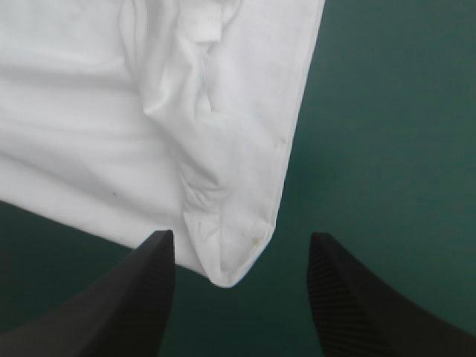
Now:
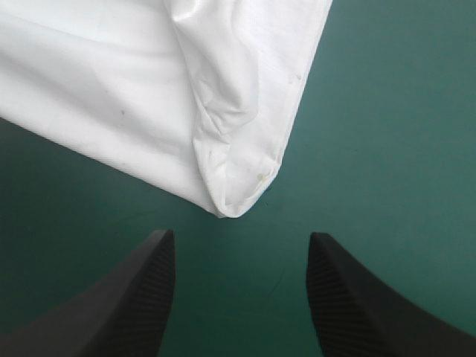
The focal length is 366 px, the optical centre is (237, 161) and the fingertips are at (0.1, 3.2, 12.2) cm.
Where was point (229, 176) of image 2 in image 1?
[225, 241]
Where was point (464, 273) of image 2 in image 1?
out of view
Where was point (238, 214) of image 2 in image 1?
[231, 284]
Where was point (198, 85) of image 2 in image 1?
[178, 164]
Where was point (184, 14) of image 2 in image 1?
[154, 106]
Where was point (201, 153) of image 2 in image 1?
[190, 225]
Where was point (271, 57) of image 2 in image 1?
[253, 124]
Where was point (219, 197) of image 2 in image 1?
[212, 268]
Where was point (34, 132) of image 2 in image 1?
[41, 215]
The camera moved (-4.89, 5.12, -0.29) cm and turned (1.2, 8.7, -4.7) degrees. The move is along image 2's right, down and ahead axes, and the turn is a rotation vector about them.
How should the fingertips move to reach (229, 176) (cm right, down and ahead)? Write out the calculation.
Match in image 1: (225, 241)
Lens distortion: small
With the camera's turn undone = (225, 241) rotated by (-1.2, -8.7, 4.7) degrees = (161, 247)
Disparity in y = 247 − 176 = 71 px
Pixels from centre = 247 − 161 = 86 px
Depth = (focal length × move down − pixels from centre × move ahead) / disparity = (366 × 5.12 − 86 × (-0.29)) / 71 = (1873.92 − (-24.94)) / 71 = 1898.86 / 71 = 26.7 cm
Right of the camera = (x − centre x) × depth / focal length = (229 − 237) × 26.7 / 366 = -0.6 cm
Down from the camera = (y − centre y) × depth / focal length = (176 − 161) × 26.7 / 366 = 1.1 cm
From the fingertips = (right, down, depth) − fingertips = (-0.6, 1.1, 26.7) − (0.1, 3.2, 12.2) = (-0.7, -2.1, 14.5) cm
Would closing now pinch that exact spot? no
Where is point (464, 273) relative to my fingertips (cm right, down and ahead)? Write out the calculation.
Match in image 1: out of view, so can't triangulate
Depth ≈ 28.0 cm
Right of the camera ≈ 17.2 cm
Down from the camera ≈ 8.5 cm
From the fingertips = (right, down, depth) − fingertips = (17.2, 8.5, 28.0) − (0.1, 3.2, 12.2) = (17.1, 5.3, 15.8) cm
Would closing now pinch that exact spot? no
